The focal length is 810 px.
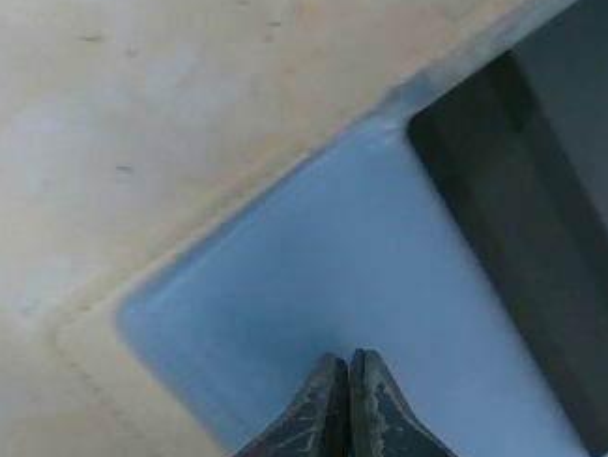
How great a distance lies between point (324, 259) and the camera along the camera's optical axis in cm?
15.2

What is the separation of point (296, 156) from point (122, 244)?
1.36 inches

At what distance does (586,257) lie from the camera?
164 millimetres

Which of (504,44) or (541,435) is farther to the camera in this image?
(541,435)

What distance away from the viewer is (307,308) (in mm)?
154

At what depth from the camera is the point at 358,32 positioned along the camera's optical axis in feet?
0.477

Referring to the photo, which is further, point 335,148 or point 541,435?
point 541,435

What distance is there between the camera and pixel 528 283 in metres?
0.161

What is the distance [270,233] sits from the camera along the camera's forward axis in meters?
0.149

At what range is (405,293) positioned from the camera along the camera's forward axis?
0.513 feet

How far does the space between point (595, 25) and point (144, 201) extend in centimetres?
9.1

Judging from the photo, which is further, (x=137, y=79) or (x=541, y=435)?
(x=541, y=435)

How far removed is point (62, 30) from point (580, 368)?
0.399ft

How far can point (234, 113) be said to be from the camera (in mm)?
144

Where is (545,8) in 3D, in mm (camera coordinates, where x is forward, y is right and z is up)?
(151, 46, 42)

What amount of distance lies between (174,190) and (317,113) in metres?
0.029

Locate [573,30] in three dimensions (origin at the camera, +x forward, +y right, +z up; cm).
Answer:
(15.3, 5.2, 3.8)

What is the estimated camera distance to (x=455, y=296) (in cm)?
15.9

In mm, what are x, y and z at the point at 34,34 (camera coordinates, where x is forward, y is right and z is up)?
(134, -43, 31)

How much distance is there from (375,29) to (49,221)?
6.6cm

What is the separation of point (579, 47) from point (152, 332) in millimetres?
97
